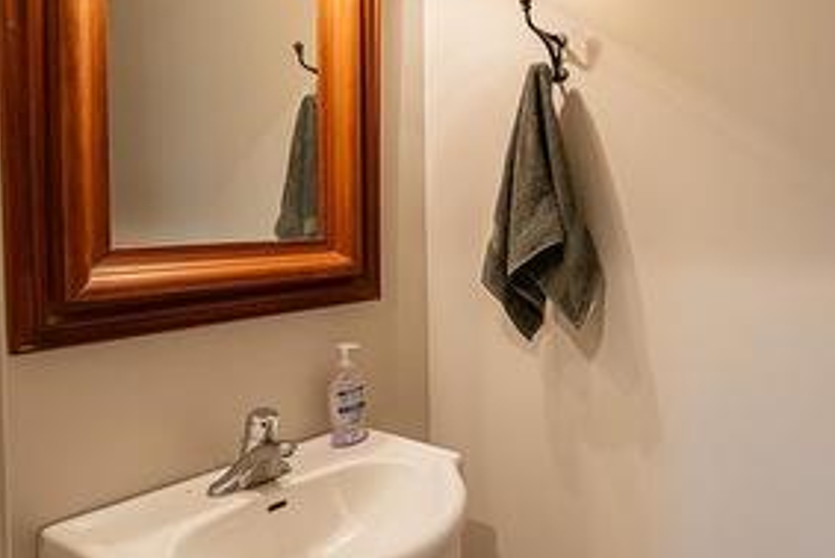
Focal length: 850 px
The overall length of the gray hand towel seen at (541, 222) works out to 0.4 m.
